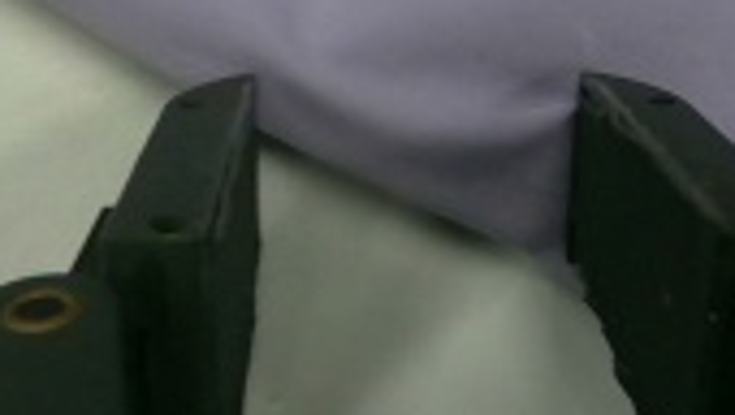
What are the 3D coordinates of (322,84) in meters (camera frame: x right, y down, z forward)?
(-0.005, -0.013, 0.094)

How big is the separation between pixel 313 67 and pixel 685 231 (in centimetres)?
3.9

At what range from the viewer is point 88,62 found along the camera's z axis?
10.8cm

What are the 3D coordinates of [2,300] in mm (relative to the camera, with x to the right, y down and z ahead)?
(-26, 6, 67)

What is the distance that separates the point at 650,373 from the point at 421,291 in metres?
0.042

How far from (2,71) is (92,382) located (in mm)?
61

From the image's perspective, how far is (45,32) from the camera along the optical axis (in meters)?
0.108

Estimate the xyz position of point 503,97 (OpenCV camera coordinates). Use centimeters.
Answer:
(1.4, -1.2, 9.8)

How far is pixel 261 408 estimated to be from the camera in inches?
4.46

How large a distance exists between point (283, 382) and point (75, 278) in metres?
0.049

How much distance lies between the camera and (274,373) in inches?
4.48

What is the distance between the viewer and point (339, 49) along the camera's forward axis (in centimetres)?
9.5

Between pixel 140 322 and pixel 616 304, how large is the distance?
44mm

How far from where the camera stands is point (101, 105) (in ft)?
0.362

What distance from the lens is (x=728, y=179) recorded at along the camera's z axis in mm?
76

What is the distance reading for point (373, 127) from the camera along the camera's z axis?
0.314ft

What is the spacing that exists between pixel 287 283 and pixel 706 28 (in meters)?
0.057

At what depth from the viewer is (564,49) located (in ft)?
0.330
